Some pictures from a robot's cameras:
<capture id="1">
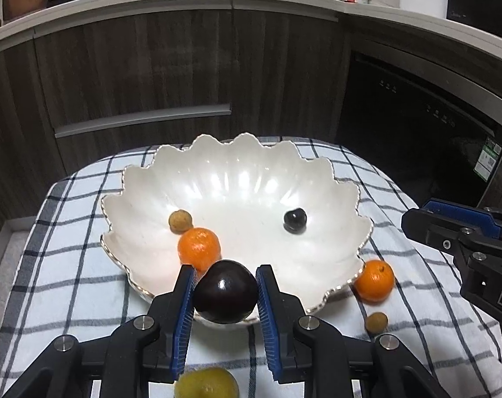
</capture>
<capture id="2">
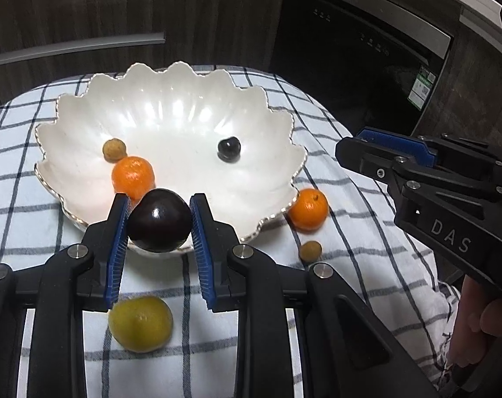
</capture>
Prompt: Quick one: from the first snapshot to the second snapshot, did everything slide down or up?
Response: up

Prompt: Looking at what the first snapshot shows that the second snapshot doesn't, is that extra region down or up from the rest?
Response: up

